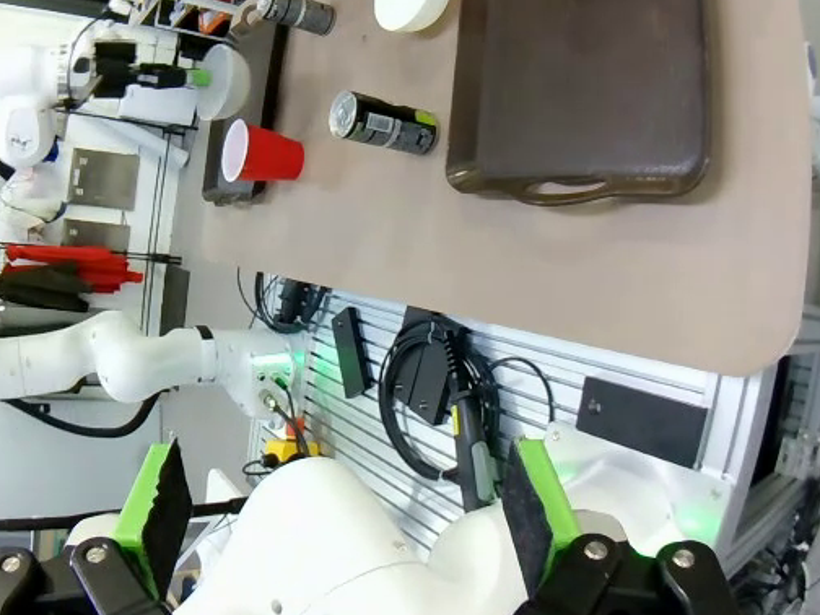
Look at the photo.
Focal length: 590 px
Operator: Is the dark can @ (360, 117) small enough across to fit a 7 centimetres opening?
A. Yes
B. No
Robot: A. Yes
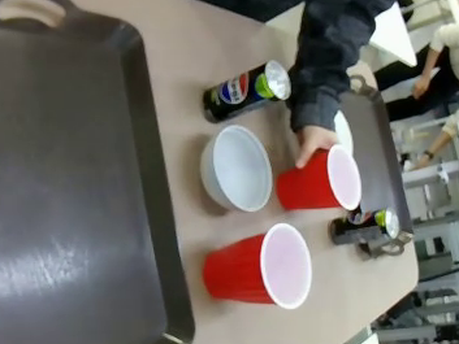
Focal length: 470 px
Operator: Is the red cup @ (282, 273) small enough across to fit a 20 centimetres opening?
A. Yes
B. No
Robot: A. Yes
